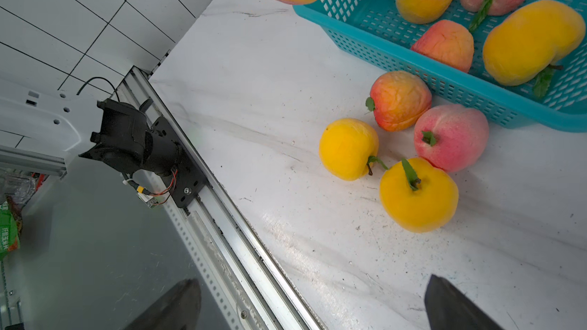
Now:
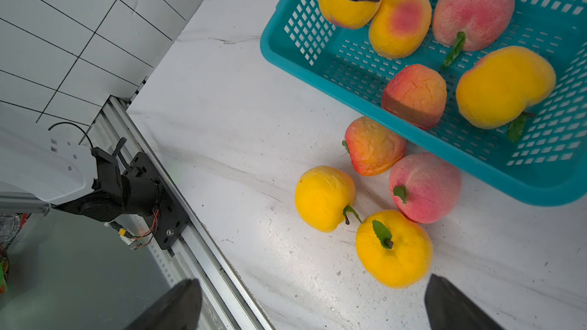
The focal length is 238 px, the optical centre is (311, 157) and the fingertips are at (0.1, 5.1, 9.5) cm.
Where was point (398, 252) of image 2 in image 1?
[424, 192]
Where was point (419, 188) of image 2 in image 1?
[447, 130]
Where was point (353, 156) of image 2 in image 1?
[379, 108]
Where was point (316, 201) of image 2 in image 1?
[343, 145]
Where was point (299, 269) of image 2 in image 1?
[318, 225]
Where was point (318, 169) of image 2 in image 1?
[344, 119]
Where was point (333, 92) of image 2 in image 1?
[368, 39]
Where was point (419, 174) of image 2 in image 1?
[448, 118]
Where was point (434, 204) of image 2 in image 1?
[462, 145]
